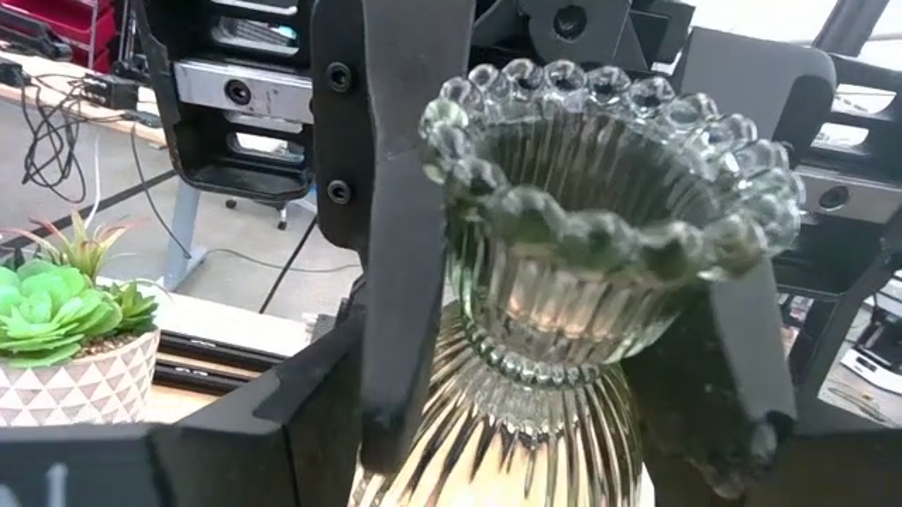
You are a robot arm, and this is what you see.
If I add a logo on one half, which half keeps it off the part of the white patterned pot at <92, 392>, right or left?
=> right
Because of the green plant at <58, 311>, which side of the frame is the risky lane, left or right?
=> left
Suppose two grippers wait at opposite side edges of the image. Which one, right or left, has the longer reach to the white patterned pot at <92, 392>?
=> right
